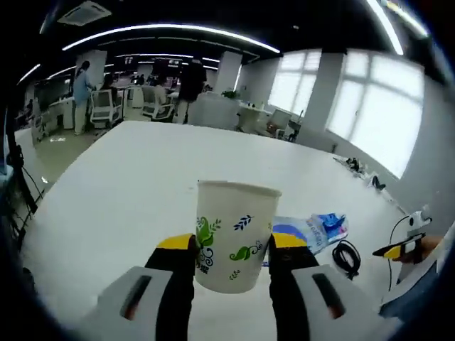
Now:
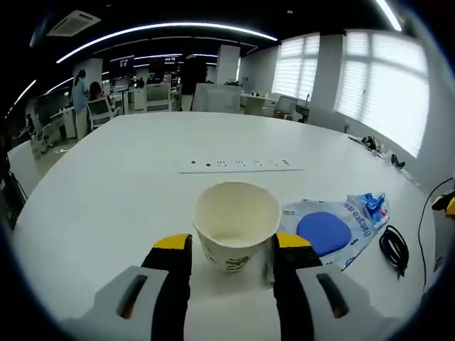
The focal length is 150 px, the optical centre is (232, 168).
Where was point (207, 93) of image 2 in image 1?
[205, 102]
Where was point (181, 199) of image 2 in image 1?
[191, 208]
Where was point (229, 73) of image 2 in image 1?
[228, 80]
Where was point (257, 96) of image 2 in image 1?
[252, 107]
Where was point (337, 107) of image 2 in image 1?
[328, 125]
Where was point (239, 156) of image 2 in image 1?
[232, 176]
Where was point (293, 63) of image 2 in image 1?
[291, 77]
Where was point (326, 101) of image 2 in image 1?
[319, 119]
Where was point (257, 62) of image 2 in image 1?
[257, 71]
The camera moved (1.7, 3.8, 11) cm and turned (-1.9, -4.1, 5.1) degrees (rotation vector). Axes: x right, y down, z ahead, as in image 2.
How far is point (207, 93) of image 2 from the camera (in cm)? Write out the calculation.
In image 1: (205, 102)
Lens distortion: too large to triangulate
Depth by eye ≈ 129.8 cm
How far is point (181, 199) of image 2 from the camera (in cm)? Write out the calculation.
In image 1: (191, 208)
Lens distortion: small
Without the rotation = (191, 208) rotated by (1.9, 4.1, -5.1) degrees = (206, 205)
Parallax in x = 206 - 181 = 25 px
Pixels from centre = 206 - 232 = -26 px
Depth = (focal length × move right - pixels from centre × move ahead) / parallax = (150 × 1.7 - (-26) × 11) / 25 = (255 - (-286)) / 25 = 541 / 25 = 21.6 cm
